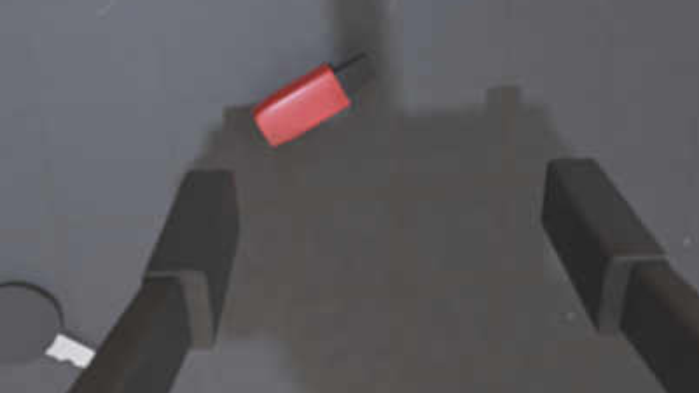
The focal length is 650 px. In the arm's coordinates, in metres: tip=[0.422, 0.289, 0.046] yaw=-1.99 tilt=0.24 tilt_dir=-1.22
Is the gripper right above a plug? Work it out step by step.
Plug: pixel (311, 98)
Where the gripper would land: (339, 122)
Gap right in the picture ≈ -0.011 m
Gap up in the picture ≈ 0.012 m
Picture right, in the arm's axes = (cos(yaw), sin(yaw)) = (cos(-1.99), sin(-1.99)) = (-0.407, -0.913)
Picture up, in the arm's axes = (-sin(yaw), cos(yaw)) = (0.913, -0.407)
Move = gap right × picture right + gap up × picture up = -0.011 × (-0.407, -0.913) + 0.012 × (0.913, -0.407) = (0.015, 0.005) m
Goal = tip + move = (0.422, 0.289) + (0.015, 0.005) = (0.437, 0.294) m
Length of the move = √(0.015² + 0.005²) = 0.016 m
Lined up (within 0.02 m)? 0.016 < 0.02, so yes
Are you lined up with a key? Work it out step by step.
Key: pixel (21, 325)
Where the gripper would land: (339, 122)
Gap right in the picture ≈ -0.105 m
Gap up in the picture ≈ -0.058 m
Picture right, in the arm's axes = (cos(yaw), sin(yaw)) = (cos(-1.99), sin(-1.99)) = (-0.407, -0.913)
Picture up, in the arm's axes = (-sin(yaw), cos(yaw)) = (0.913, -0.407)
Move = gap right × picture right + gap up × picture up = -0.105 × (-0.407, -0.913) + (-0.058) × (0.913, -0.407) = (-0.010, 0.119) m
Goal = tip + move = (0.422, 0.289) + (-0.010, 0.119) = (0.412, 0.408) m
Length of the move = √((-0.010)² + 0.119²) = 0.119 m
Lined up (within 0.02 m)? 0.119 ≥ 0.02, so no
